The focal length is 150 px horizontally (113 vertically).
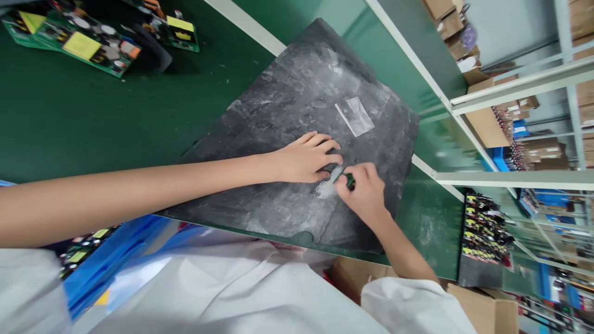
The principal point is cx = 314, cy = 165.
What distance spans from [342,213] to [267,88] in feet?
1.036

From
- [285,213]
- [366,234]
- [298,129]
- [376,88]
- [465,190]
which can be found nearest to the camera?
[285,213]

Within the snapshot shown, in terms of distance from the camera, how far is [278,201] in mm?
232

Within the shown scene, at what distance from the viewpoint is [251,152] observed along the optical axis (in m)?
0.221

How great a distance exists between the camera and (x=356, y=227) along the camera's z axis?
0.300 meters

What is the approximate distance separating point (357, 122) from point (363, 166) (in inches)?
6.11

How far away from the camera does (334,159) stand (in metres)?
0.243

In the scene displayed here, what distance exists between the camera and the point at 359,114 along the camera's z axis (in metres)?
0.332

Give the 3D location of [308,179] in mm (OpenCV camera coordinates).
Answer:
(-8, 26, 215)

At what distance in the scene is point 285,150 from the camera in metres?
0.208

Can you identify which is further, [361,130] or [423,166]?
[423,166]

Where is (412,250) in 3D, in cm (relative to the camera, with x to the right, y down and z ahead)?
(17.3, 19.9, 26.7)

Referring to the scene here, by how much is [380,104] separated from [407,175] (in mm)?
261

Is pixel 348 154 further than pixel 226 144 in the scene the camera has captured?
Yes

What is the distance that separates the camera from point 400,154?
0.404 metres

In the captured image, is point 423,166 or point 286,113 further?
point 423,166

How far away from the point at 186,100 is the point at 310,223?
0.292m

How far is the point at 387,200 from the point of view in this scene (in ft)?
1.190

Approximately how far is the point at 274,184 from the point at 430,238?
0.540 metres

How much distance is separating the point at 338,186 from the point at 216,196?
17.3 cm

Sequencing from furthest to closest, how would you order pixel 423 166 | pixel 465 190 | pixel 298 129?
pixel 465 190
pixel 423 166
pixel 298 129

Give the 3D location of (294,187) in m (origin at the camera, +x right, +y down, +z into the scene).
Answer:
(-0.032, 0.046, 0.248)

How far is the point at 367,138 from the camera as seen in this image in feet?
1.145
